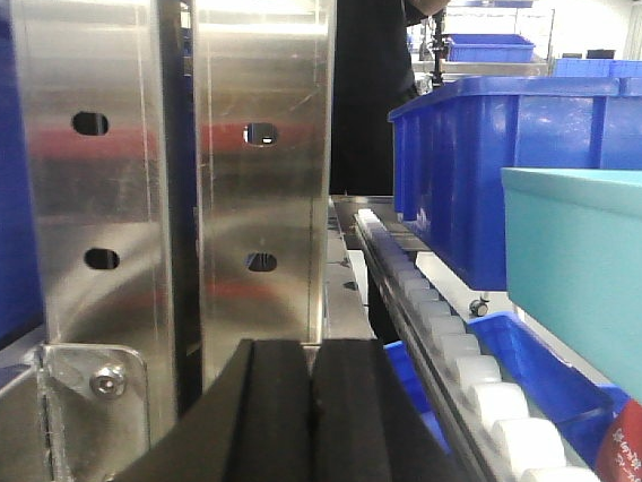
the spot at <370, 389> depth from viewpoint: 0.10 metres
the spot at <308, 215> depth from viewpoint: 0.24 metres
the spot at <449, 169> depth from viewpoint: 0.47 metres
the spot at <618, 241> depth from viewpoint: 0.27 metres
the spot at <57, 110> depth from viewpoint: 0.19 metres
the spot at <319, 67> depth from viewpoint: 0.22 metres
